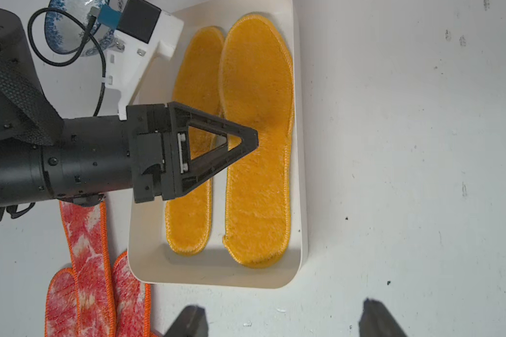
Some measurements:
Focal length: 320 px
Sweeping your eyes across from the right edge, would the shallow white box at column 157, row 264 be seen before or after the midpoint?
after
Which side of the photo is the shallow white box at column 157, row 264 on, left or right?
left
